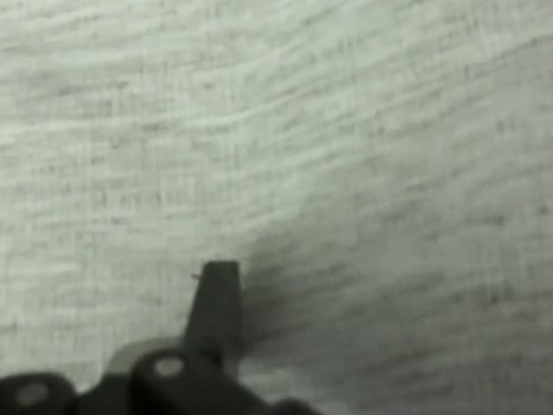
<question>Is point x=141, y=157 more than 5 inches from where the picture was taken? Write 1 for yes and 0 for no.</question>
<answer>1</answer>
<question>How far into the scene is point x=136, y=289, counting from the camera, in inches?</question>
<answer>6.4</answer>
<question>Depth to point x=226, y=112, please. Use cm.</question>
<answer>17.7</answer>
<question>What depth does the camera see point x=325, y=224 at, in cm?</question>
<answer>15.7</answer>
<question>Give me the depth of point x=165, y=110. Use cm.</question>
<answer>17.8</answer>
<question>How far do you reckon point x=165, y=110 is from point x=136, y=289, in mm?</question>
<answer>42</answer>
